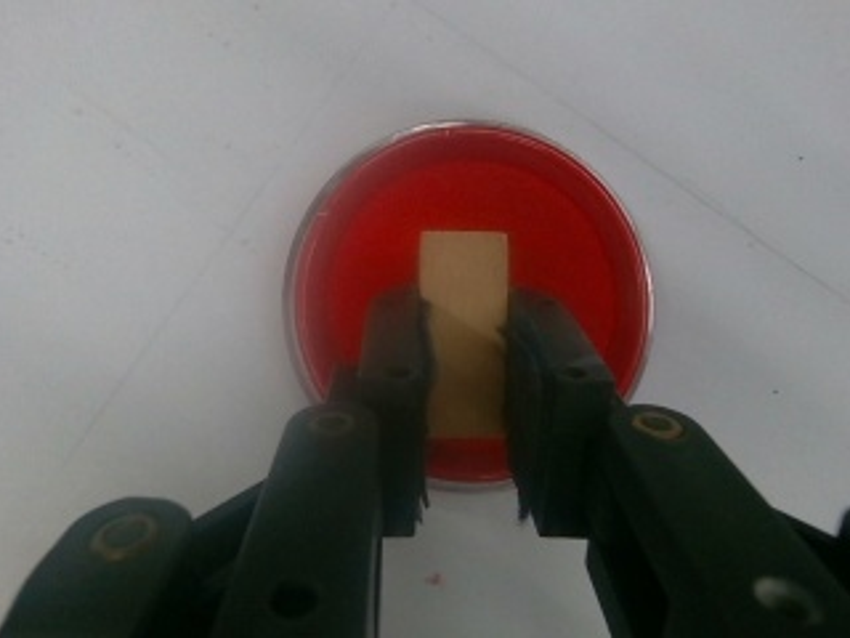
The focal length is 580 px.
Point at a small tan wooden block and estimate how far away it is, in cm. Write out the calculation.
Position in the image: (463, 259)
Edges: (464, 232), (464, 437)
Size in pixels = 437 - 232 = 205 px
True size ~ 3.4 cm
Depth = focal length * true size / size in pixels = 580 * 3.4 / 205 = 9.6 cm
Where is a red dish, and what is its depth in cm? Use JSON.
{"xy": [458, 176], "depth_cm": 12.8}
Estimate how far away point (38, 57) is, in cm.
13.4
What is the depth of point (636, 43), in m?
0.146
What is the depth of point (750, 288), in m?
0.145
